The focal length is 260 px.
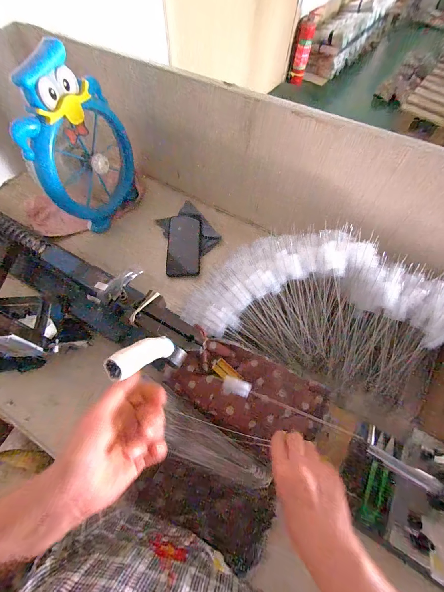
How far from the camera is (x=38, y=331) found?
41.5cm

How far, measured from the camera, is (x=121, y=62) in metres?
0.52

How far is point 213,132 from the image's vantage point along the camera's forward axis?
1.779 feet

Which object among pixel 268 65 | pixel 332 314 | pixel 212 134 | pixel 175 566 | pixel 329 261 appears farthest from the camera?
pixel 268 65

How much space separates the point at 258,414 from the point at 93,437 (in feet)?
0.81

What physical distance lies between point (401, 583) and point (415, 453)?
0.21m

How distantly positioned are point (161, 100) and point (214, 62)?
157.3cm

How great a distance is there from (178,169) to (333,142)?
1.185 feet

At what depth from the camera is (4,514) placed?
0.21 m

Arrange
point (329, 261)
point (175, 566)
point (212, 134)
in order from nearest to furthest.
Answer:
point (175, 566), point (329, 261), point (212, 134)

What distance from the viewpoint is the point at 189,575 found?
9.39 inches

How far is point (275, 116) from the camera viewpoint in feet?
1.46

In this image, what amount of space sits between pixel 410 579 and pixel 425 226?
1.769ft

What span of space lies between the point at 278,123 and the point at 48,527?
1.946 ft

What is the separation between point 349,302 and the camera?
44.0 centimetres

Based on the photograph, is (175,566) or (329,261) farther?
(329,261)

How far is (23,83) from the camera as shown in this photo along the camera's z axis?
1.298 ft

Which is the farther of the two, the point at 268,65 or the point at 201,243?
the point at 268,65

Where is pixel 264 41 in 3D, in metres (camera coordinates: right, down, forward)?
(0.310, -1.875, 1.914)

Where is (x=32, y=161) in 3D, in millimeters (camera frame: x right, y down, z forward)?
(-338, -240, 465)

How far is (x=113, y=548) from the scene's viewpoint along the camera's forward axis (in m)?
0.24

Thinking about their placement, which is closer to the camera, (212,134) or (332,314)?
(332,314)

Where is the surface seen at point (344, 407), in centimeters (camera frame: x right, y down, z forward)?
(21.7, 19.8, 46.0)
